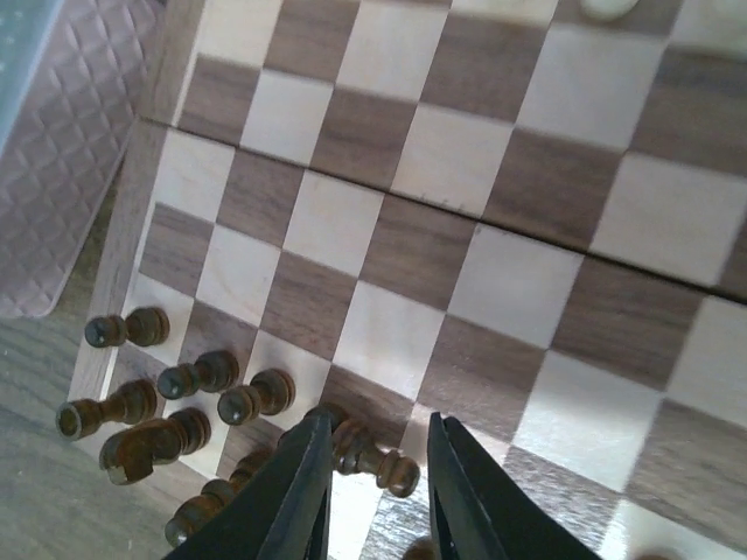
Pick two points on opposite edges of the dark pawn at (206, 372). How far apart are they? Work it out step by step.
Physical size ≈ 2.8 cm
Opposite edges: (157, 383), (238, 366)
Size in pixels = √((238 − 157)² + (383 − 366)²) = 83 px
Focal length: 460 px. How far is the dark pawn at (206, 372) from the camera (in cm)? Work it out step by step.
Distance from the camera = focal length × physical size ÷ size in pixels = 460 × 2.8 ÷ 83 = 15.5 cm
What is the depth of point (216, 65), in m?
0.17
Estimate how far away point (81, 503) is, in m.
0.23
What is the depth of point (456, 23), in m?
0.14
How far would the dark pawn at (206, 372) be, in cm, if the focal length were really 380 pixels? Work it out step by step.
Distance from the camera = focal length × physical size ÷ size in pixels = 380 × 2.8 ÷ 83 = 12.8 cm
